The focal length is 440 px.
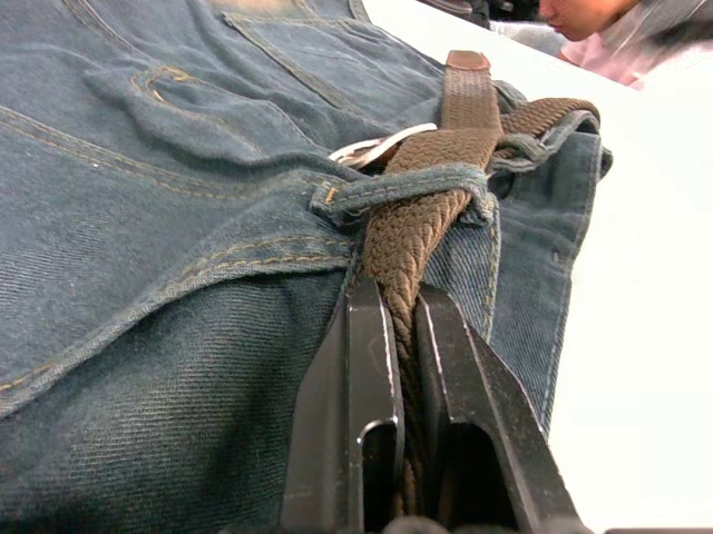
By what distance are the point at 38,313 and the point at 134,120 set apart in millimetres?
100

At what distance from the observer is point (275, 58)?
26.6cm

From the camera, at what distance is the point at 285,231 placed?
0.365ft

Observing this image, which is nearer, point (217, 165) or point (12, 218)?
point (12, 218)

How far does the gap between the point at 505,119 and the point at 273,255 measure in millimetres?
124

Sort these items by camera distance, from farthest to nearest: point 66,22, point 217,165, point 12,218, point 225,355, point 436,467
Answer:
point 66,22
point 217,165
point 12,218
point 225,355
point 436,467

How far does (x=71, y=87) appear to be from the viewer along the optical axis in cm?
17.9

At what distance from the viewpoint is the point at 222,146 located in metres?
0.160

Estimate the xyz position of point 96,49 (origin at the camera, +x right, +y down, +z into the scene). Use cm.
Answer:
(-12.6, -10.6, 21.1)

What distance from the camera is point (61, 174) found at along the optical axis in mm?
137

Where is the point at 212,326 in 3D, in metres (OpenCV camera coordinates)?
(-0.031, 0.014, 0.096)

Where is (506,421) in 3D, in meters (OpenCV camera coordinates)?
(0.021, 0.021, 0.059)

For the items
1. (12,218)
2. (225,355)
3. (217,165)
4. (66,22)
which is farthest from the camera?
(66,22)

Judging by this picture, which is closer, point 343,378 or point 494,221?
point 343,378

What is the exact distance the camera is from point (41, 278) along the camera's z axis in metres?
0.105

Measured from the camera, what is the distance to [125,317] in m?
0.093

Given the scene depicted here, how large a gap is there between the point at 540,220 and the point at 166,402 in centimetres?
14.0

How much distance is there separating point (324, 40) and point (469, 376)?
0.317 m

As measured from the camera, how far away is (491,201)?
114mm

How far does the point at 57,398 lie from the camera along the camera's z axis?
8.3cm

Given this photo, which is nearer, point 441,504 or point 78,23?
point 441,504

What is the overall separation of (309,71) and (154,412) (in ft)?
0.780

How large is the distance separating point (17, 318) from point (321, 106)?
0.171m
